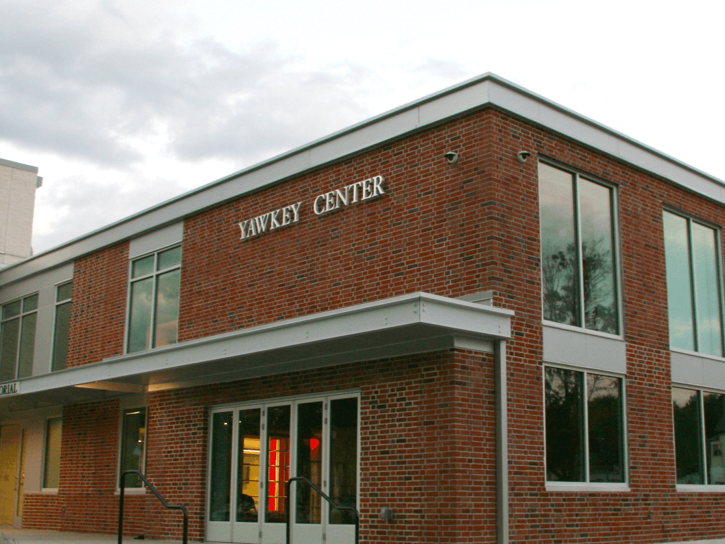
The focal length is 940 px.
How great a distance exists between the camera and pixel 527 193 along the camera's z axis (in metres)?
14.1

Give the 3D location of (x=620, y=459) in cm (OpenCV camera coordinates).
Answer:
(411, 299, 1490)

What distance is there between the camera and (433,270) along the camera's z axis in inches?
550

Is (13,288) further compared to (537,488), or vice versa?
(13,288)

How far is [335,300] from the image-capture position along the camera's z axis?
15.5 meters

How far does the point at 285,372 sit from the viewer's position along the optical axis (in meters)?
15.3

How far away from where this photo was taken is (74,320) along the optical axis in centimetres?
2247

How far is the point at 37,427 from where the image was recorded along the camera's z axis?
22.8 m

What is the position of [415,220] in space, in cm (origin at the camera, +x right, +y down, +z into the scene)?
(81, -78, 1439)

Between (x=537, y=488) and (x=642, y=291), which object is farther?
(x=642, y=291)

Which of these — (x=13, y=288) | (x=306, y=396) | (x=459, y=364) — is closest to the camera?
(x=459, y=364)

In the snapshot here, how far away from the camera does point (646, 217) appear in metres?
16.4

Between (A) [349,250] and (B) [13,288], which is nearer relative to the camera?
(A) [349,250]

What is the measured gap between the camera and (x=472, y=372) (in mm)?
12802

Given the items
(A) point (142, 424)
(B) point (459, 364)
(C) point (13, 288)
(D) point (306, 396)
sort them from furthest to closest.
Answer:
1. (C) point (13, 288)
2. (A) point (142, 424)
3. (D) point (306, 396)
4. (B) point (459, 364)

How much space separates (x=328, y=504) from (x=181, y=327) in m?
6.06

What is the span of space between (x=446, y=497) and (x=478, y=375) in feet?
5.54

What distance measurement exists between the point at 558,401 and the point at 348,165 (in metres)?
5.21

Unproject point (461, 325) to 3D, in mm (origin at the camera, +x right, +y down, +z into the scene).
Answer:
(1293, 702, 12282)

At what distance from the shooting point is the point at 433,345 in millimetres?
12806

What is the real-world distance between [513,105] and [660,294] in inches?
187

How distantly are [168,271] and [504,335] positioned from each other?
911 centimetres

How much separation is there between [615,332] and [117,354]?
11.0 m
